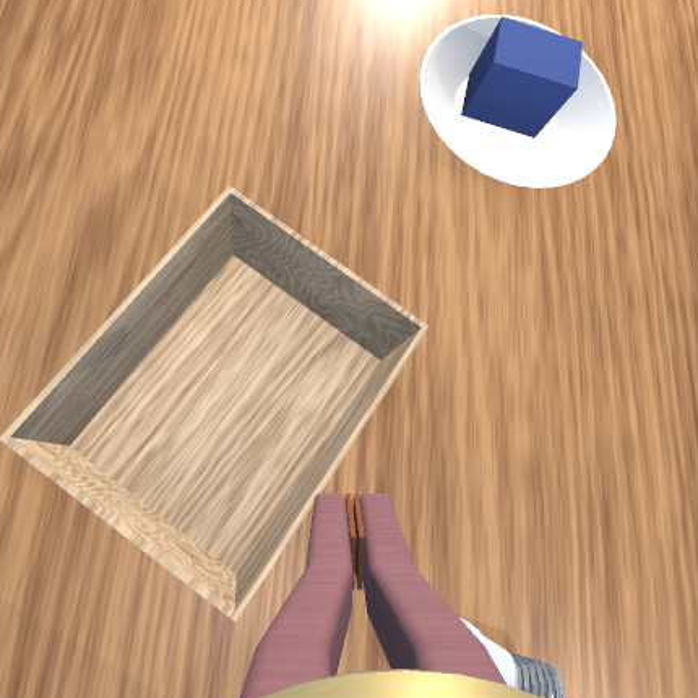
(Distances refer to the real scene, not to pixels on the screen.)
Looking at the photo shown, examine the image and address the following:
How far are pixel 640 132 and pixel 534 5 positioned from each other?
0.14 metres

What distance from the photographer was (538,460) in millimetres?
330

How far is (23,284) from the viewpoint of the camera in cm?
29.0

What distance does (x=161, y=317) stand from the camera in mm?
272

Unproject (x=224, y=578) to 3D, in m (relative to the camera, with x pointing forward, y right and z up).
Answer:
(0.246, -0.060, -0.108)

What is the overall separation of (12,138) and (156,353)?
0.17m

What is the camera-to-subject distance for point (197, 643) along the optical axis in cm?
26.9

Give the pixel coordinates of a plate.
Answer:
(508, 148)

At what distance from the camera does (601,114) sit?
380 millimetres

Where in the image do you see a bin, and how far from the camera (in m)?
(219, 398), 0.296 m

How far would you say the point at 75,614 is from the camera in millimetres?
260

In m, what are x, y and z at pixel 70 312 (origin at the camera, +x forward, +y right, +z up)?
(0.292, -0.166, 0.022)

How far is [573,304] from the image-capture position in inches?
14.21

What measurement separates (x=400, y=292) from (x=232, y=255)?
0.11 m

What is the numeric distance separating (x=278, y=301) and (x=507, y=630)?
22.8 centimetres

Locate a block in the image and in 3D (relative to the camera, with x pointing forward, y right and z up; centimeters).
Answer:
[521, 77], at (33.2, 11.2, 17.7)

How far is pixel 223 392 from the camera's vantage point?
11.69 inches
